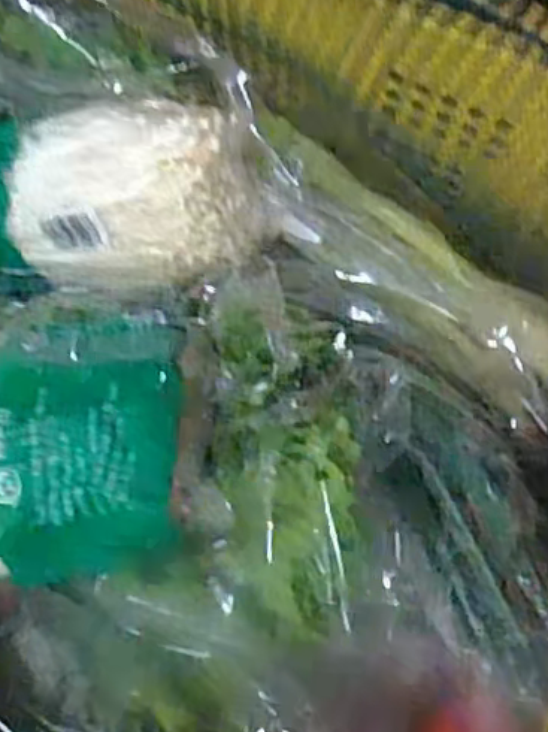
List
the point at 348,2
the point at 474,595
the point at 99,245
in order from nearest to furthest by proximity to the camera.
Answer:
the point at 474,595, the point at 348,2, the point at 99,245

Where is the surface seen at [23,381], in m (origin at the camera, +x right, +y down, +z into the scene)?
(-0.099, 0.006, 0.352)

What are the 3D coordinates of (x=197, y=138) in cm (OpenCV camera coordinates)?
(-3.7, -10.9, 42.4)

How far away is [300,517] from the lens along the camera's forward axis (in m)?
0.37

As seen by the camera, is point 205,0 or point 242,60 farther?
point 242,60

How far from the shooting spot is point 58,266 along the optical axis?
1.522 feet

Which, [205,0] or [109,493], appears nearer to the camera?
[109,493]

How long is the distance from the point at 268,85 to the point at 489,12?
0.15m

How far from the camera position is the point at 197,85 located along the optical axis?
44.8 centimetres

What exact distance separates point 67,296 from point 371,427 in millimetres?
187

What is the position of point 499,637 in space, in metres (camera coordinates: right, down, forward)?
(0.079, 0.095, 0.315)

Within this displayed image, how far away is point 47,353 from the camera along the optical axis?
1.198 ft

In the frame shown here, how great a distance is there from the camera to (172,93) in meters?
0.45

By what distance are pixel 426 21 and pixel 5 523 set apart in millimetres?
281

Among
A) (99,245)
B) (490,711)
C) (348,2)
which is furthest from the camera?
(99,245)

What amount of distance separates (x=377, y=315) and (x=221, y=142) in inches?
4.44

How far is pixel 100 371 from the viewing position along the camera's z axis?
351 mm

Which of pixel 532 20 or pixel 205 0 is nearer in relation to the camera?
pixel 532 20

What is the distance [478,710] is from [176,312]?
8.48 inches

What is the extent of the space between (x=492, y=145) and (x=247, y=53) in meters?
0.14

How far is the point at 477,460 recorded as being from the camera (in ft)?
1.25

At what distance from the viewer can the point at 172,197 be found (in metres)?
0.42

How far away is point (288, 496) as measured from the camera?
1.213 feet
